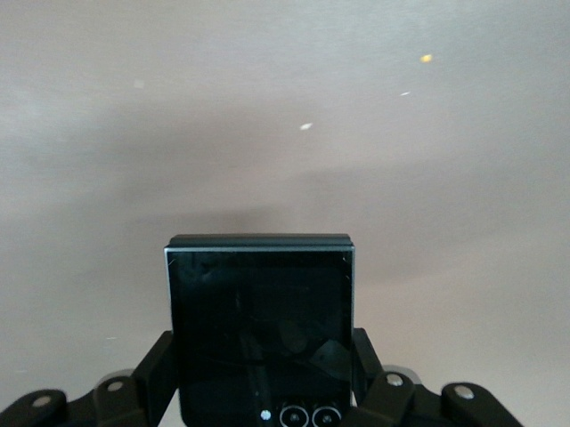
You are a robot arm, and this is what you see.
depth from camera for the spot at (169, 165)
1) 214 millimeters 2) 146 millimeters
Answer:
1) 214 millimeters
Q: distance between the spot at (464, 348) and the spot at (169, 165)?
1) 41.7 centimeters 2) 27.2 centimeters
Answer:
2) 27.2 centimeters
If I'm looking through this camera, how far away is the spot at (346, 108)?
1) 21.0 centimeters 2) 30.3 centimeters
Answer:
1) 21.0 centimeters
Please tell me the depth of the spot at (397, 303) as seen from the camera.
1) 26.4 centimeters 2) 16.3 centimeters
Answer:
1) 26.4 centimeters
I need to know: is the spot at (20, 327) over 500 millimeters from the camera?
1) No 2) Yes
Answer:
1) No
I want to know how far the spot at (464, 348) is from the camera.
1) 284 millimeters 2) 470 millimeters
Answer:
1) 284 millimeters
